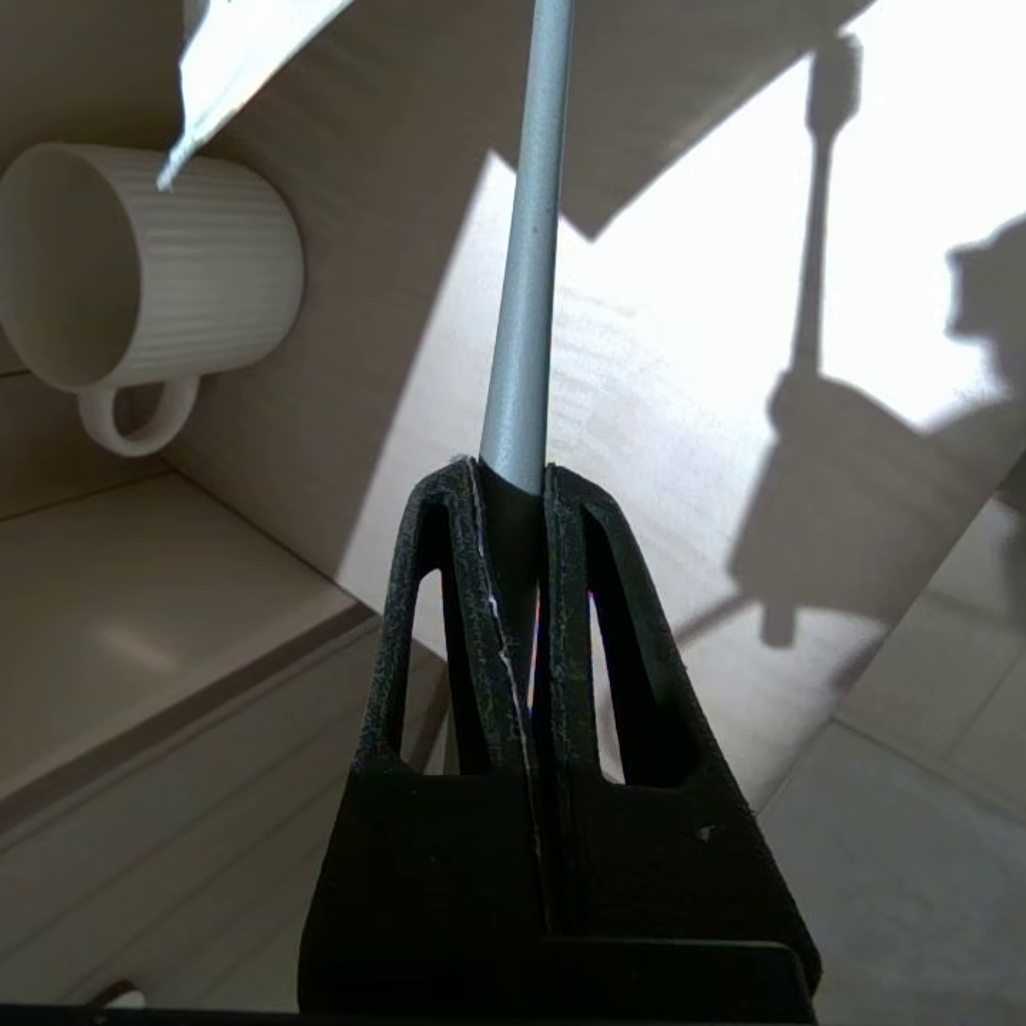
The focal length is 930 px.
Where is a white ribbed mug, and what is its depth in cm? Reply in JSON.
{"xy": [146, 280], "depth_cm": 32.1}
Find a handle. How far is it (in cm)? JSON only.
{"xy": [151, 436], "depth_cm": 40.7}
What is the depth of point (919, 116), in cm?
27.6
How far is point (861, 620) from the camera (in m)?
0.32
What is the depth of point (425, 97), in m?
0.35
